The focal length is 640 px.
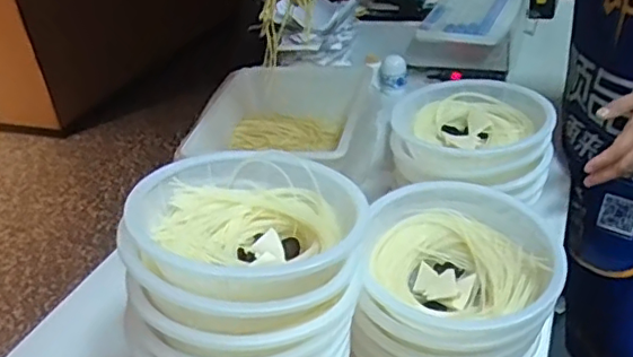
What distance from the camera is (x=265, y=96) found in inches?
43.35

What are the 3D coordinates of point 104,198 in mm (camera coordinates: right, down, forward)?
(-842, 79, 2579)

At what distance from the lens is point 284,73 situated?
112.4 centimetres

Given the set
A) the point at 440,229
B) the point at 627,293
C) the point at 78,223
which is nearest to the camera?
the point at 440,229

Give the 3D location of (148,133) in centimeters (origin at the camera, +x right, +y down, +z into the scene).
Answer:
(-72.9, -19.3, 281.3)

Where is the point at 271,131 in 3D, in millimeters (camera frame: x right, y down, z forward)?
(-71, -73, 1014)

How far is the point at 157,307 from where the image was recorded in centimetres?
46.7

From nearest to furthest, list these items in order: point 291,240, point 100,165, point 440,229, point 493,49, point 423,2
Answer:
1. point 291,240
2. point 440,229
3. point 493,49
4. point 423,2
5. point 100,165

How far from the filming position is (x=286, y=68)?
1.124 m

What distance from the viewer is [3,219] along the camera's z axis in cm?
252.7

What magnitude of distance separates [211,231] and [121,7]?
72.15 inches

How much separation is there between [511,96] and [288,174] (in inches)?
14.30

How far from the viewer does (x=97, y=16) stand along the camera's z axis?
2.290m

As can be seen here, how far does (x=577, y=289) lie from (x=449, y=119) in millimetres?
351

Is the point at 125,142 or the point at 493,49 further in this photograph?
the point at 125,142

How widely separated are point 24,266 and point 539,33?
1910mm

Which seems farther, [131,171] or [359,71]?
[131,171]

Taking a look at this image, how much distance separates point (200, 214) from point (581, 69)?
22.48 inches

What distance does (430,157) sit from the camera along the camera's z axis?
0.721m

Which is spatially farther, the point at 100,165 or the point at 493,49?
the point at 100,165

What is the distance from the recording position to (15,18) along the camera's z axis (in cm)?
265.0

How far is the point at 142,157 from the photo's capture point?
277.6cm

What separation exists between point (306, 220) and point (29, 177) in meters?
2.499
